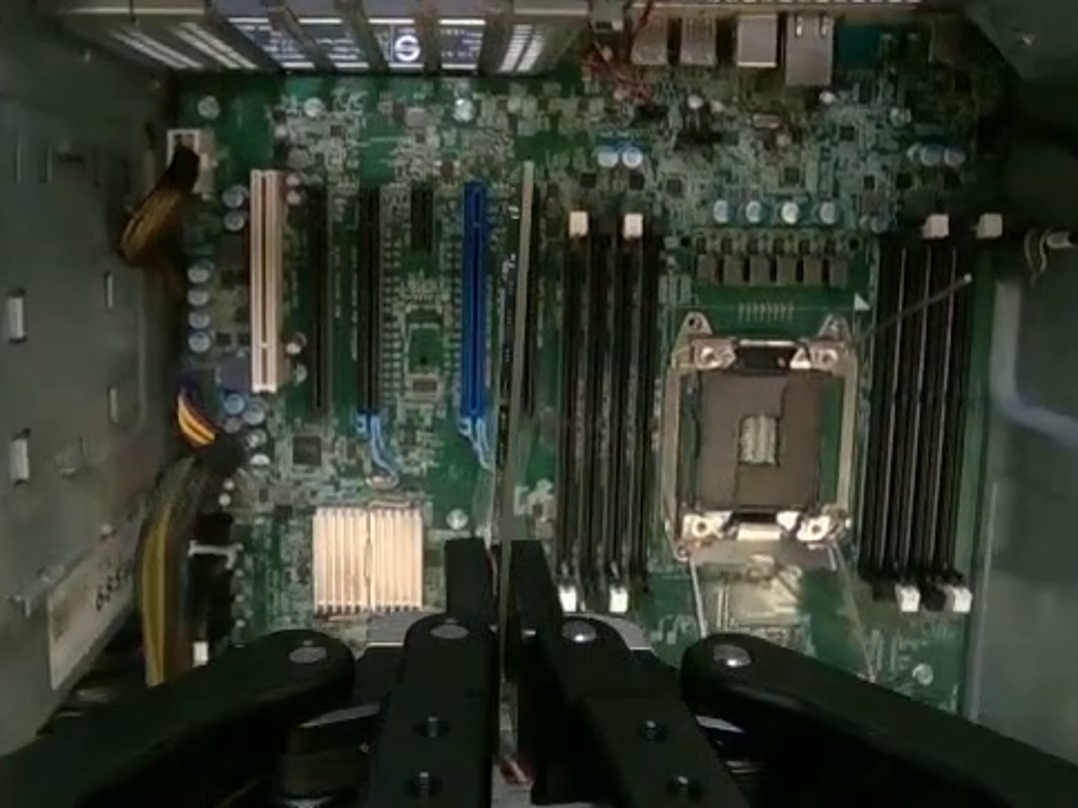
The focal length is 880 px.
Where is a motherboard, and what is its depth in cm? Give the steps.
Position in the image: (643, 322)
Edges: (187, 339), (981, 368)
Span in pixels = sqrt((981 - 187)**2 + (368 - 339)**2) = 795 px
True span ~ 31.8 cm
Distance = focal length * true span / span in pixels = 880 * 31.8 / 795 = 35.2 cm
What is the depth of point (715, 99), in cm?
33.1
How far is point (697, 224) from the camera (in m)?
0.35
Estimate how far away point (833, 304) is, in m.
0.35
